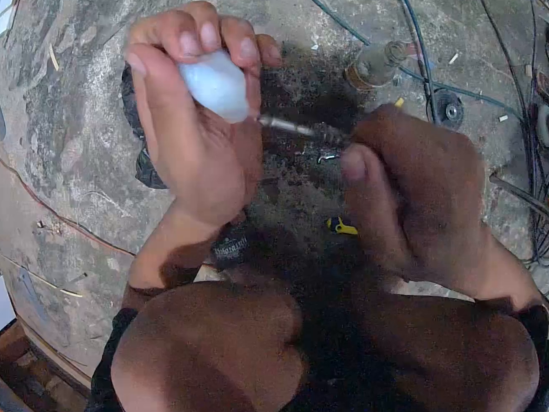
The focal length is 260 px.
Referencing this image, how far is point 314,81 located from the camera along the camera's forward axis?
1.345 ft

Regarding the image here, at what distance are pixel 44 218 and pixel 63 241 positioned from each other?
0.10 m

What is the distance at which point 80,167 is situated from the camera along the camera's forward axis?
19.85 inches

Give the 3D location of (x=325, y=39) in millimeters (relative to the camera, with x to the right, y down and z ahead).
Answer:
(97, -296, 382)

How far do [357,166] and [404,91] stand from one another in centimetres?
40.6

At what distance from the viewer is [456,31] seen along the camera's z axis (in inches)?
13.01

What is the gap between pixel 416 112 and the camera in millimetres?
406

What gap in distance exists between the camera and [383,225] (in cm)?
11.0

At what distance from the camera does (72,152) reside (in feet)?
1.60

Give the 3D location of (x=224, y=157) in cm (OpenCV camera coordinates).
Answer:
(-2.4, -2.3, 12.1)

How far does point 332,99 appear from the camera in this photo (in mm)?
417

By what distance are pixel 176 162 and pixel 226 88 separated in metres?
0.04

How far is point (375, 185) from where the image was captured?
10.4 centimetres

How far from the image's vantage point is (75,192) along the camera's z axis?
52.5 centimetres

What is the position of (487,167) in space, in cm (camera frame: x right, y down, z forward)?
(47.3, -8.1, 41.5)
